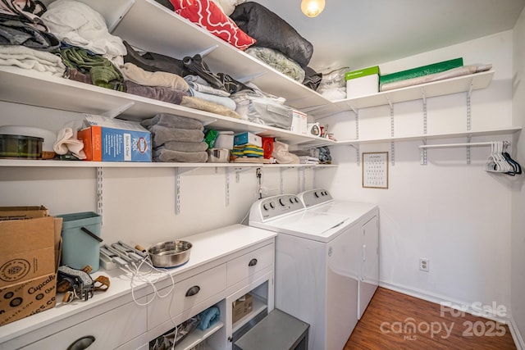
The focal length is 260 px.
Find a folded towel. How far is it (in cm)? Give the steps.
Pixel: (153, 78)
Opposite edges: (120, 70), (189, 86)
Size in pixels = √((189 − 120)² + (86 − 70)²) = 71 px
Actual size ≈ 37.9 cm
Depth = focal length × actual size / size in pixels = 260 × 37.9 / 71 = 138.8 cm
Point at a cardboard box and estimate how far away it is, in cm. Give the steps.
Pixel: (115, 140)
Opposite edges: (77, 133), (151, 147)
Size in pixels = √((151 − 77)² + (147 − 133)²) = 75 px
Actual size ≈ 38.8 cm
Depth = focal length × actual size / size in pixels = 260 × 38.8 / 75 = 134.5 cm
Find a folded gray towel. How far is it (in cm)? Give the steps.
Pixel: (173, 121)
Opposite edges: (142, 120), (202, 124)
Size in pixels = √((202 − 142)² + (124 − 120)²) = 60 px
Actual size ≈ 35.8 cm
Depth = focal length × actual size / size in pixels = 260 × 35.8 / 60 = 155.1 cm
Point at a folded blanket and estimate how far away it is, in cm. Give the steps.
Pixel: (436, 76)
Opposite edges: (381, 88), (491, 65)
Size in pixels = √((491 − 381)² + (88 − 65)²) = 112 px
Actual size ≈ 98.1 cm
Depth = focal length × actual size / size in pixels = 260 × 98.1 / 112 = 227.7 cm
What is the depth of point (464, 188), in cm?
254.5
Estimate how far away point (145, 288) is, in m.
1.291
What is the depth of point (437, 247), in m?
2.688
